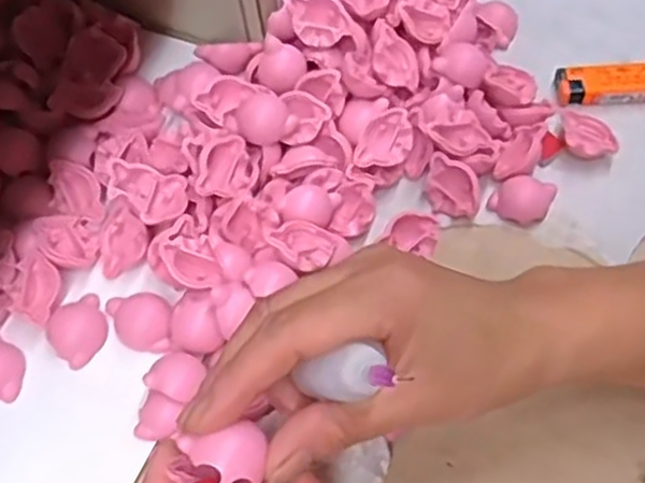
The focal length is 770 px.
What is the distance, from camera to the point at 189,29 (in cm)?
48.1

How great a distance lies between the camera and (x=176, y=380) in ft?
1.191

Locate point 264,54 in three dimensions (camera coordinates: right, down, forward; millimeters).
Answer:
(-32, -103, 435)

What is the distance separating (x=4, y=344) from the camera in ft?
1.268

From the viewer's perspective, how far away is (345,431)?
0.267 metres

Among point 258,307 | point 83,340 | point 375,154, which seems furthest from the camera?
point 375,154

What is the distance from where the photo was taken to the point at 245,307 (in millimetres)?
371

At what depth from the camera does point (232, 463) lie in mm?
259

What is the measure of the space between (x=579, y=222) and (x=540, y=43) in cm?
13.4

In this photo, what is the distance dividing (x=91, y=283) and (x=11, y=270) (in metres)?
0.039

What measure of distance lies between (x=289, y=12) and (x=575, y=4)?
195 millimetres

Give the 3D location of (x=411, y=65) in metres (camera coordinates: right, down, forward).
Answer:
(0.050, -0.100, 0.441)

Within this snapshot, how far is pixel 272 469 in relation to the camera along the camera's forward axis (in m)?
0.262

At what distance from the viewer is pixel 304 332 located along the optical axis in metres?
0.256

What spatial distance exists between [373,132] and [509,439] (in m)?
0.177

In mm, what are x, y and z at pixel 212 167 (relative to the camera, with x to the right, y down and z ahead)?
(-56, -37, 396)

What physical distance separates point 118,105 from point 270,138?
92mm

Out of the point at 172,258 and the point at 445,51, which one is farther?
the point at 445,51

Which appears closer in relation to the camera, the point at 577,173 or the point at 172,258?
the point at 172,258

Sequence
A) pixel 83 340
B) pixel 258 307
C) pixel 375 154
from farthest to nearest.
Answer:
pixel 375 154 → pixel 83 340 → pixel 258 307

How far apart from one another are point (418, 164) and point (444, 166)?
0.063 feet

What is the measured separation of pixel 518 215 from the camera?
1.382 ft

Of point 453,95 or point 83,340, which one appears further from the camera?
point 453,95
